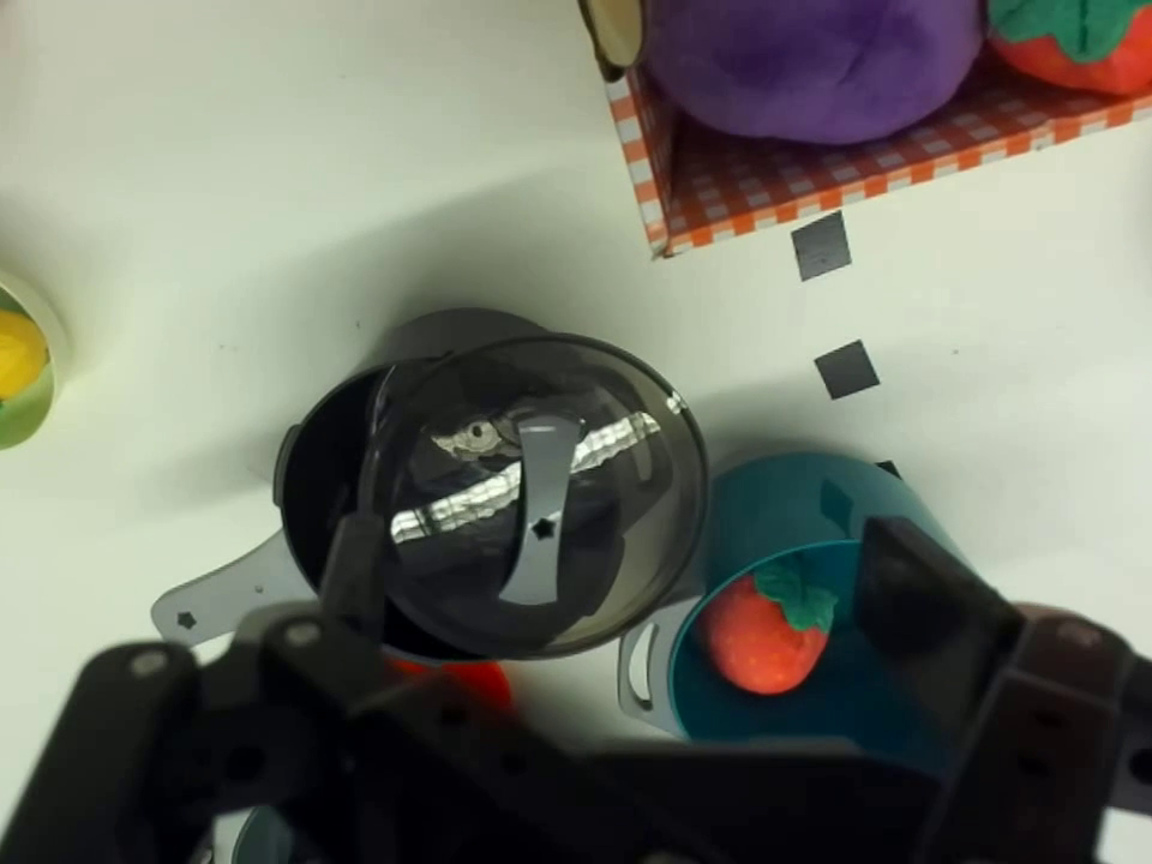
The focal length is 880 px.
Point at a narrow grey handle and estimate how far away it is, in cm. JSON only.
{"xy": [544, 517], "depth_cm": 26.7}
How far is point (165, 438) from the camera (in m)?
0.392
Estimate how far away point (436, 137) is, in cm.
32.3
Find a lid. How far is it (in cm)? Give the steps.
Position in the image: (604, 517)
Edge pixels: (497, 343), (580, 649)
Size in pixels = √((580 - 497)² + (649 - 343)²) = 317 px
Physical size ≈ 10.4 cm
Distance = focal length × physical size / size in pixels = 880 × 10.4 / 317 = 28.9 cm
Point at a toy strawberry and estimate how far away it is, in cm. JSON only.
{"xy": [760, 642], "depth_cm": 33.3}
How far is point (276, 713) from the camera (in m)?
0.112
